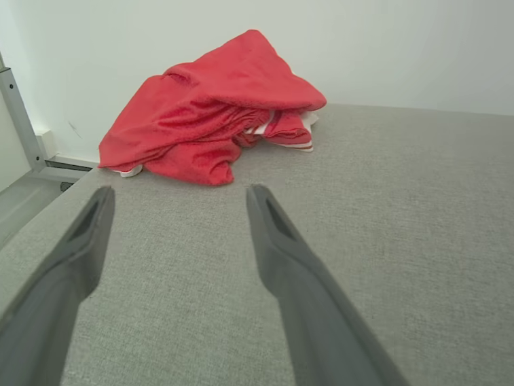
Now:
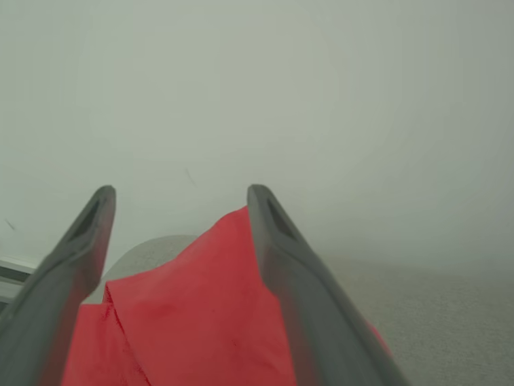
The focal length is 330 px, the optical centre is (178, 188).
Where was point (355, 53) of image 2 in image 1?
out of view
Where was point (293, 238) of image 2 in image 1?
on the gripper
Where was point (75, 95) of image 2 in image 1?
out of view
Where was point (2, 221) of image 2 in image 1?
[67, 116]
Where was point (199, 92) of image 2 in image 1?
out of view
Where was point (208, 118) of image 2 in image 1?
[230, 4]
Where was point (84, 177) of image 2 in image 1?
[133, 68]
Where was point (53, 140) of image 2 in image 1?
[108, 38]
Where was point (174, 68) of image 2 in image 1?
out of view
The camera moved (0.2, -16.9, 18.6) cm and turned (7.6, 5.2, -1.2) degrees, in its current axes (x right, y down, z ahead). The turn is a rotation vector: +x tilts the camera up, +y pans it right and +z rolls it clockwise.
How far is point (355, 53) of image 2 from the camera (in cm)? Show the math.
Match in image 1: out of view, so can't triangulate
Estimated depth ≈ 42.4 cm
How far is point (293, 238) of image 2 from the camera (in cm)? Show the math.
Match in image 1: it moves with the camera, so can't triangulate
Estimated depth ≈ 8.8 cm
